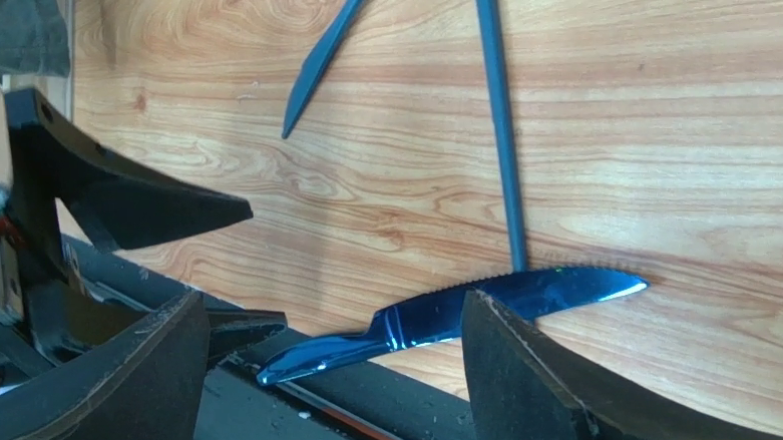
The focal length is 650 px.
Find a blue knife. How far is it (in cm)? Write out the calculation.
Location: (419, 322)
Edges: (442, 288), (454, 338)
Apparent span = √((454 - 442)² + (338 - 288)²) = 51 px
Physical span ≈ 2.0 cm
Depth = focal length × physical span / apparent span = 650 × 2.0 / 51 = 25.5 cm
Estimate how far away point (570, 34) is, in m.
0.215
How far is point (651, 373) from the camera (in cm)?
19.9
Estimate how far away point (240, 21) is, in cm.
36.1
